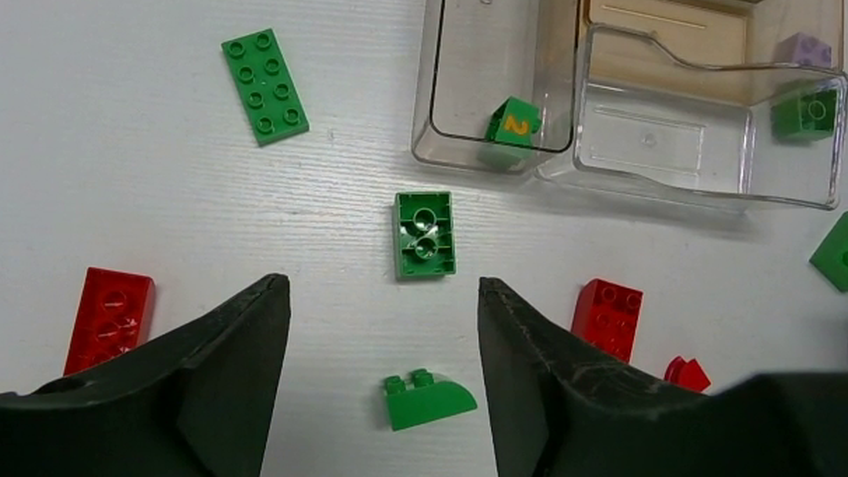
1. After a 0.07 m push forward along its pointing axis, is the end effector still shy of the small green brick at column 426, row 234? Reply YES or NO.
YES.
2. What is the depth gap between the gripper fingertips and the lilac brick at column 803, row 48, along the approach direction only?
~22.2 cm.
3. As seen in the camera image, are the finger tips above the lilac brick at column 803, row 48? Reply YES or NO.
NO.
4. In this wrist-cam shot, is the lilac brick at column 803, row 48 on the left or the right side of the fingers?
Right.
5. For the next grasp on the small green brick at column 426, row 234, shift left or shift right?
Right.
